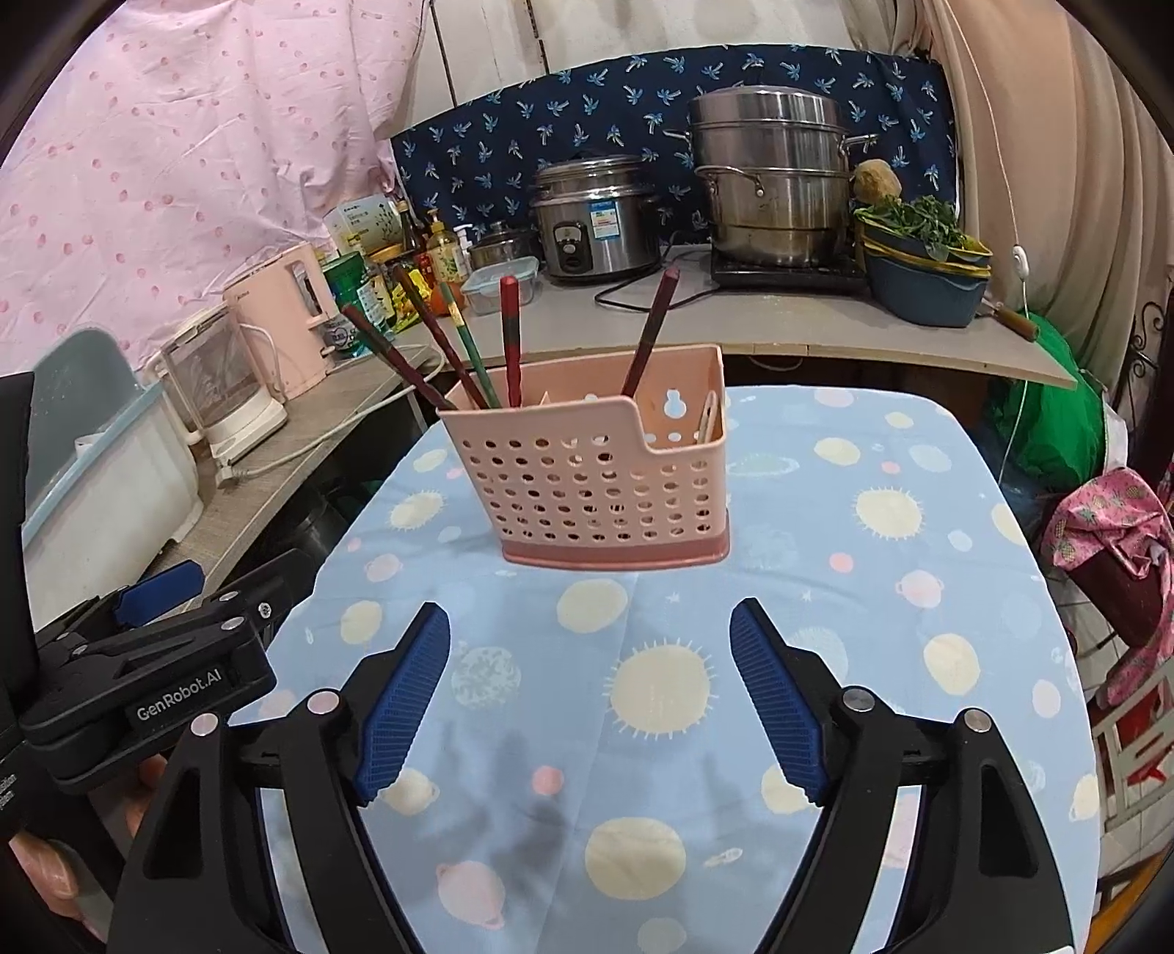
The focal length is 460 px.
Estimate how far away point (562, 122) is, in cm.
81.9
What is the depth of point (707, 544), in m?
0.32
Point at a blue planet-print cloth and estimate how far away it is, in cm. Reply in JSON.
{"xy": [593, 793], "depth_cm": 21.8}
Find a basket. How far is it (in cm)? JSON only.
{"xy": [596, 478], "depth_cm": 29.2}
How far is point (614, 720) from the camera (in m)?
0.25
